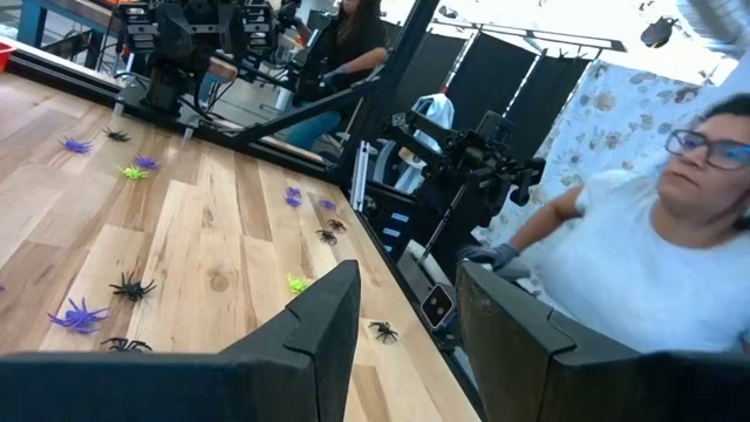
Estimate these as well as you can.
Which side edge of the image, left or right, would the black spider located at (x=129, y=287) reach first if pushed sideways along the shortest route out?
left
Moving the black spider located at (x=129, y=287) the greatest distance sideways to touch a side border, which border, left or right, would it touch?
right
